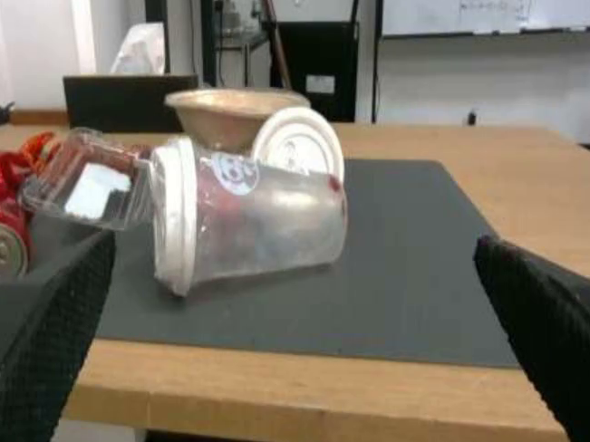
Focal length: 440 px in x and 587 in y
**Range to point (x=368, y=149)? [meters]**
0.672 m.

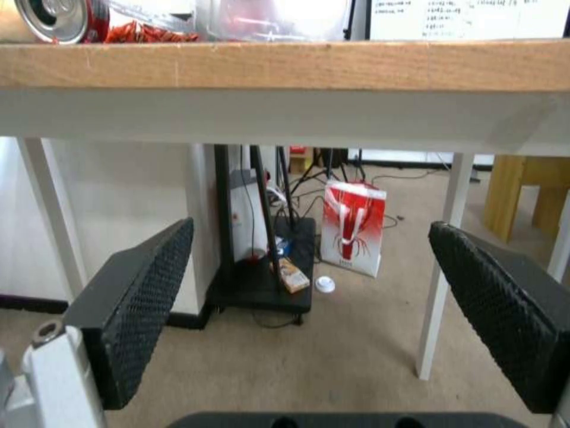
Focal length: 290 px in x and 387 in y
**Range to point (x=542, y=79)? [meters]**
0.151 m.

